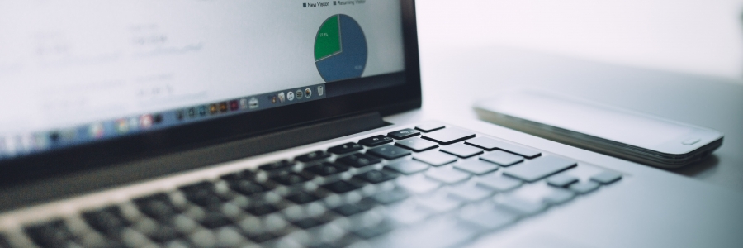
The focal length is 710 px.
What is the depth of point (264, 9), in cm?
32.5
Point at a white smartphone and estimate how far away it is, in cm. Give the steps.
Pixel: (603, 127)
Edge pixels: (476, 102), (716, 147)
Span in the image = √((716 - 476)² + (147 - 102)²) = 244 px
True span ≈ 11.8 cm
Depth = focal length × true span / span in the image = 710 × 11.8 / 244 = 34.3 cm
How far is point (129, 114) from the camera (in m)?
0.299
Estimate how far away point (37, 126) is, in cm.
28.2
